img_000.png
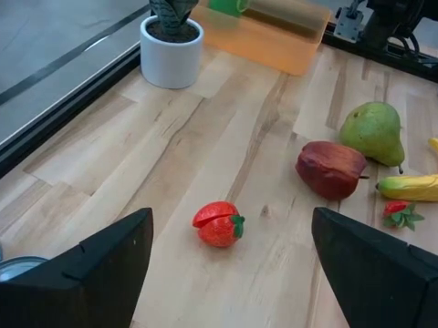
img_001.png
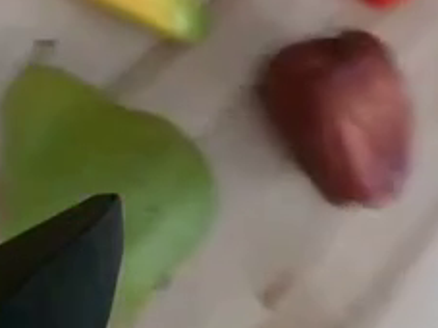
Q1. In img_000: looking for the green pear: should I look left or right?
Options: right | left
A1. right

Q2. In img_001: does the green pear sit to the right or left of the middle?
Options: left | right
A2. left

